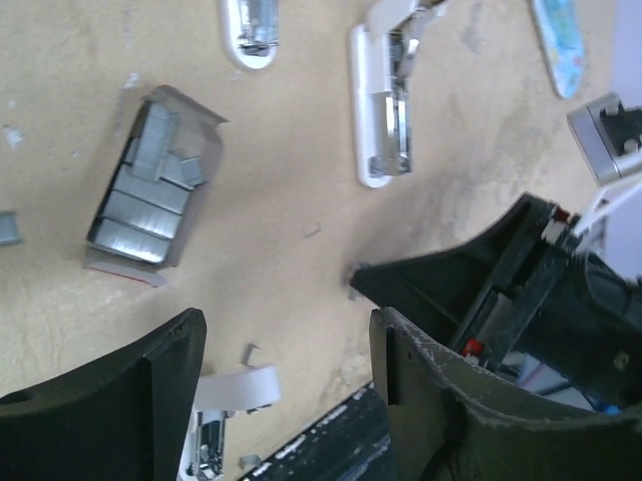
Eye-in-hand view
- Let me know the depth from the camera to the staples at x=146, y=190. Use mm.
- That's 199 mm.
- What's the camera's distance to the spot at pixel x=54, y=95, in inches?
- Its depth is about 6.9 in.
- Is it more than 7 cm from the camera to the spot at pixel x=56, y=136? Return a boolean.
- true
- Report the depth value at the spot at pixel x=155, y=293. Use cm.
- Estimated at 21.7 cm.
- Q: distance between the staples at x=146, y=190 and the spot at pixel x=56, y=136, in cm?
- It's about 4.2 cm.
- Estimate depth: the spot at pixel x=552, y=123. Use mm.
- The spot at pixel x=552, y=123 sits about 496 mm away.
